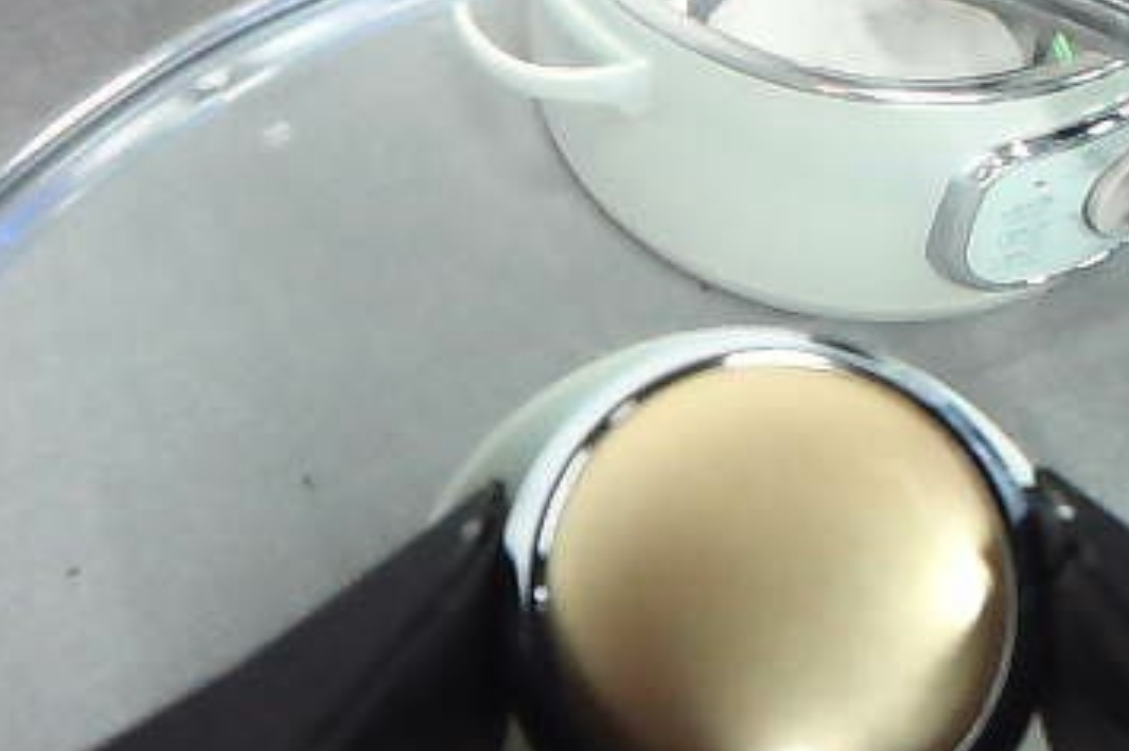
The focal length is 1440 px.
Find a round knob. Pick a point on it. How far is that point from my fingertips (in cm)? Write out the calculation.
Where the fingertips would meet: pixel (770, 523), depth ≈ 13.3 cm
Round knob: pixel (780, 580), depth ≈ 10.6 cm
Forward = object depth − fingertip depth = 10.6 − 13.3 = -2.7 cm
Right of the fingertips ≈ 0.1 cm
Down from the fingertips ≈ -0.1 cm
Straight-line distance = √(forward² + right² + down²) = √((-2.7)² + 0.1² + (-0.1)²) = 2.7 cm
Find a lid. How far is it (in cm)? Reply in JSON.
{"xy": [192, 364], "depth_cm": 48.7}
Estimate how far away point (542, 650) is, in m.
0.107
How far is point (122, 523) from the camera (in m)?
0.454
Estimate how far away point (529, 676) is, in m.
0.109
